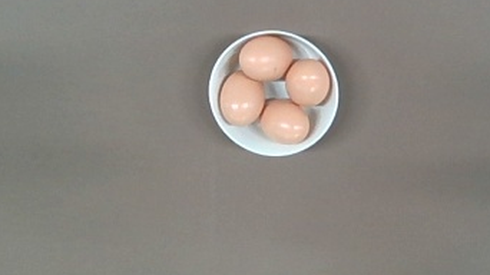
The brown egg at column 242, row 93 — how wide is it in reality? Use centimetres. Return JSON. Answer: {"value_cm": 4.1}
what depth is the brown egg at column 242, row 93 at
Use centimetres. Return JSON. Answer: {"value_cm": 51.3}
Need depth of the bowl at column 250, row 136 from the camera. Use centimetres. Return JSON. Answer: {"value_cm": 53.5}
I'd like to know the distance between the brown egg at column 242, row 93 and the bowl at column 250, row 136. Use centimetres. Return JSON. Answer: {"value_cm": 4.6}
